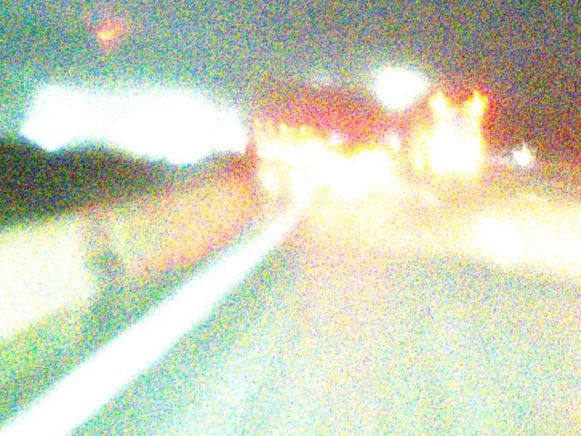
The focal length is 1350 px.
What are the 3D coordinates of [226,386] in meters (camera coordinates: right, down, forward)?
(-0.39, 0.99, 8.50)

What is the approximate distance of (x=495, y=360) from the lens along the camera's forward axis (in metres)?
9.52

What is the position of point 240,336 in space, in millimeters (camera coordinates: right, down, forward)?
(-402, 919, 11191)

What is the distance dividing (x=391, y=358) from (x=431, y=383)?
1347 millimetres

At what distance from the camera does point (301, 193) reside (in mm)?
35525

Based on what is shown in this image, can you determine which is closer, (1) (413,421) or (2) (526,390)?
(1) (413,421)

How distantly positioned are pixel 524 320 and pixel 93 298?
178 inches

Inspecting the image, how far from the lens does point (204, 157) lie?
30897 mm

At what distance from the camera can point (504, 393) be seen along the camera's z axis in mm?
8238

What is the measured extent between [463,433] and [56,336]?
190 inches

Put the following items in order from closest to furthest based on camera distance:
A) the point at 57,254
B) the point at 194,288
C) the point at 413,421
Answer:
the point at 413,421 → the point at 57,254 → the point at 194,288

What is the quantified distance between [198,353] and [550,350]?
259 centimetres

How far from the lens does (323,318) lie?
12.1 m

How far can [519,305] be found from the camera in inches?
503

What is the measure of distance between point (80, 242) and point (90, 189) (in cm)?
255

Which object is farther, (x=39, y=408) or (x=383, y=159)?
(x=383, y=159)

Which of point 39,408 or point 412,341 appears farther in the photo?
point 412,341

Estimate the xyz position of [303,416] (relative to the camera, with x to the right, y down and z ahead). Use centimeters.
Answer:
(7, 106, 765)

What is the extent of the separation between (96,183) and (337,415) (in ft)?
29.9

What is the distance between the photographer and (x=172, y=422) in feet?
25.0

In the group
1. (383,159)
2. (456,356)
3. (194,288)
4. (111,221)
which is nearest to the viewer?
(456,356)

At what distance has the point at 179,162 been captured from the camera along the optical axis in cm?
3083

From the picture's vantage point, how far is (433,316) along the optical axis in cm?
1217
